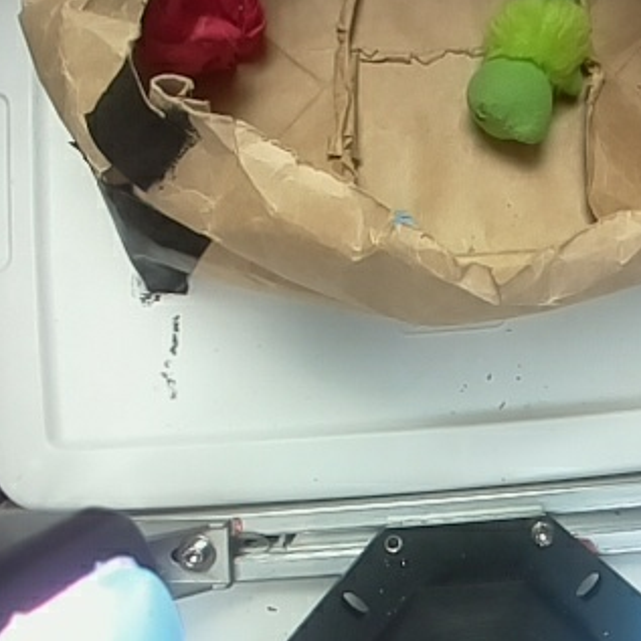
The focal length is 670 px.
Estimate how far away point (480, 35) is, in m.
0.300
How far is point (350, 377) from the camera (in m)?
0.289
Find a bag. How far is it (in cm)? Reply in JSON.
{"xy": [381, 233], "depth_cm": 16.3}
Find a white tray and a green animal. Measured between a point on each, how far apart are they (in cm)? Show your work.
White tray: pixel (441, 389), depth ≈ 28.7 cm
Green animal: pixel (528, 63), depth ≈ 26.8 cm
Difference in the image plane ≈ 13.8 cm
Depth difference = 28.7 - 26.8 = 1.9 cm
Total distance = √(difference in the image plane² + depth difference²) = √(13.8² + 1.9²) = 13.9 cm
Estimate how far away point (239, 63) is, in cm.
29.7
